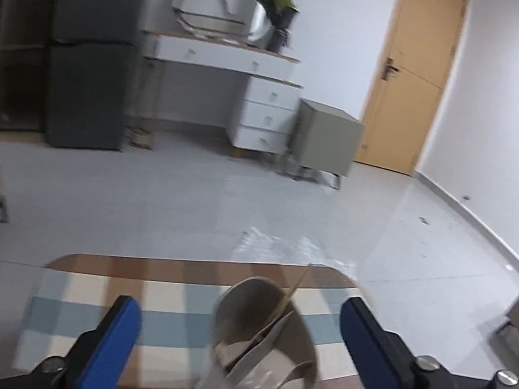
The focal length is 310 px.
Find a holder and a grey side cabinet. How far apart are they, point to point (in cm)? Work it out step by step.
Holder: at (259, 377), depth ≈ 29.2 cm
Grey side cabinet: at (327, 137), depth ≈ 172.6 cm
Offset across the image ≈ 83.5 cm
Depth offset = 172.6 - 29.2 = 143.4 cm
Straight-line distance = sqrt(offset across the image^2 + depth offset^2) = sqrt(83.5^2 + 143.4^2) = 165.9 cm
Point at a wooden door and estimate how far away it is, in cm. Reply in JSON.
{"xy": [410, 72], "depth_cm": 224.0}
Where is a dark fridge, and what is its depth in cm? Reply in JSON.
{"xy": [100, 32], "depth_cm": 123.8}
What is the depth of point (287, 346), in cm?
30.2
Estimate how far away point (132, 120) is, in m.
1.986
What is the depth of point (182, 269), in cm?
51.3
